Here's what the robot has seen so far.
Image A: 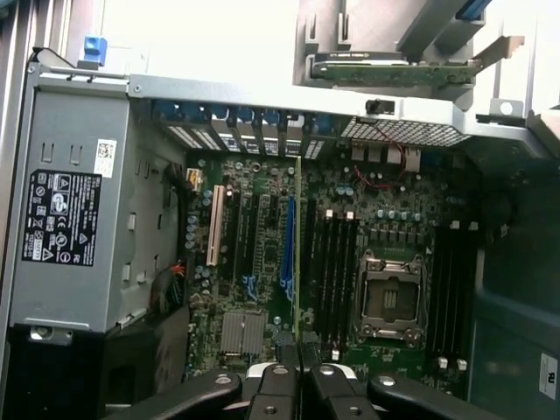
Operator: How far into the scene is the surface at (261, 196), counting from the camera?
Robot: About 38 centimeters
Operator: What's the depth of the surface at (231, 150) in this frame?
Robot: About 38 centimeters
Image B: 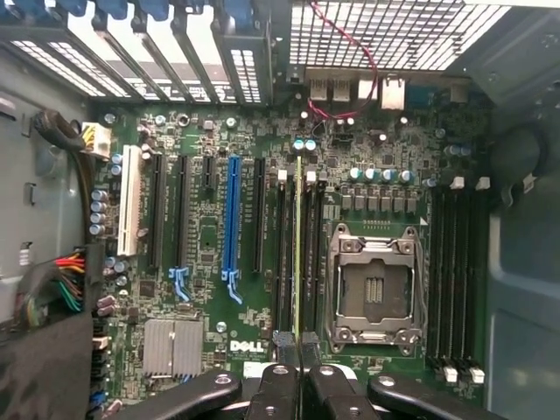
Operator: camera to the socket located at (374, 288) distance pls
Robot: About 27 centimeters
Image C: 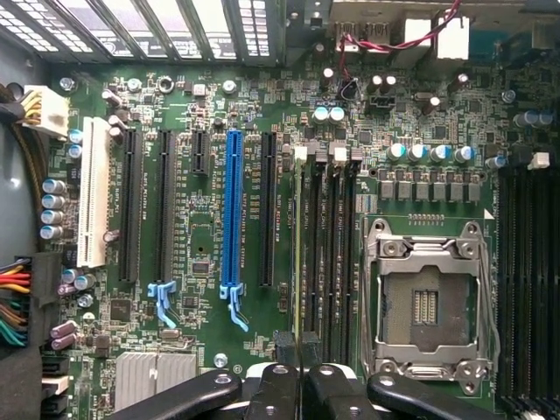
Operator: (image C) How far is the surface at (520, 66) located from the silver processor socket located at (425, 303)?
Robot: About 16 centimeters
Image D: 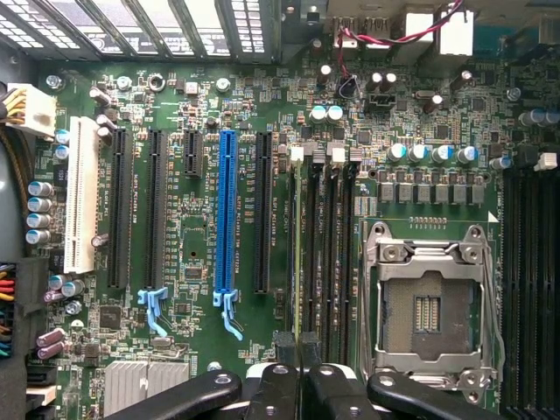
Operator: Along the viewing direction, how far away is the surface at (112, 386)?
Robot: About 19 centimeters
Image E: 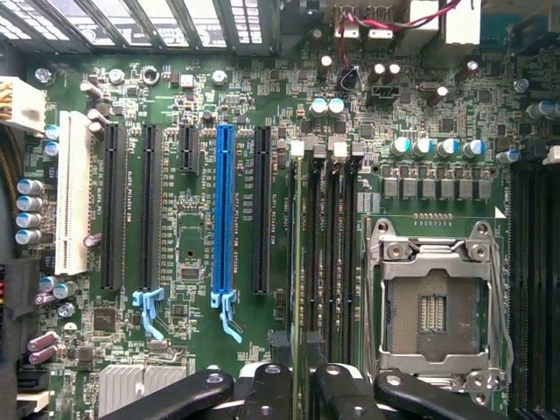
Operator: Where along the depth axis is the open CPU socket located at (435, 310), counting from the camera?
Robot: About 19 centimeters
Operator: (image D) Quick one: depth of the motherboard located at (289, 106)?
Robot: About 20 centimeters
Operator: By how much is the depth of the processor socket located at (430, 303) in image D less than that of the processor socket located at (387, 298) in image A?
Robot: 18 centimeters
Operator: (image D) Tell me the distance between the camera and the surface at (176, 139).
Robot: About 20 centimeters
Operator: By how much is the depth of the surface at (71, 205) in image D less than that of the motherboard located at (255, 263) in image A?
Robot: 19 centimeters
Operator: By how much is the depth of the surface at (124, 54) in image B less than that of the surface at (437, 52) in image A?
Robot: 20 centimeters
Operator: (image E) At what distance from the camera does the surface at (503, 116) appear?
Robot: About 19 centimeters
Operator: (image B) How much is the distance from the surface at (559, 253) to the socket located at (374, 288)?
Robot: About 12 centimeters
